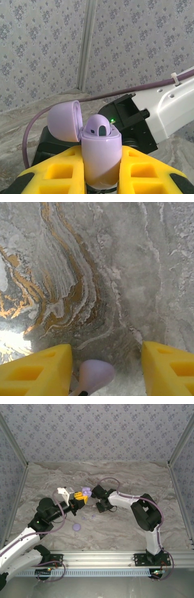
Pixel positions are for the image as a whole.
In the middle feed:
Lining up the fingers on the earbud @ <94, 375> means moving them 0.6 centimetres left and 0.6 centimetres down.
